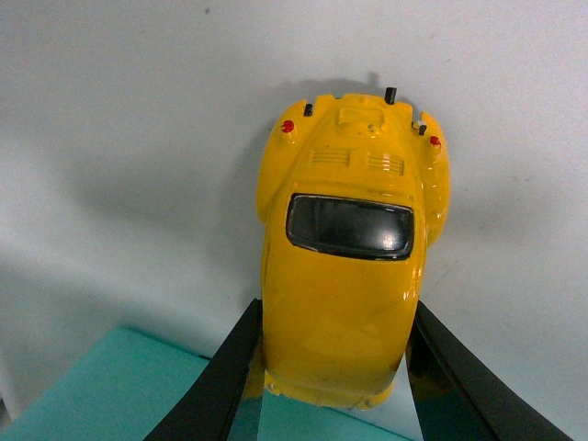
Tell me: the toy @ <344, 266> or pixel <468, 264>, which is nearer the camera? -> The toy @ <344, 266>, by the look of it.
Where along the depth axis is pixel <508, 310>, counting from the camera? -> 4.6 inches from the camera.
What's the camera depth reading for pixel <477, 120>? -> 3.7 inches, roughly.
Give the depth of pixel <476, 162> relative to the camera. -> Somewhere near 3.8 inches.
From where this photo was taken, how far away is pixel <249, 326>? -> It's 3.1 inches away.
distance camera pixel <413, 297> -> Estimated at 3.1 inches.
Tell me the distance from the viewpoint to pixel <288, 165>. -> It's roughly 3.3 inches from the lens.
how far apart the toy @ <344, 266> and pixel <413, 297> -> Looks like 0.7 inches.
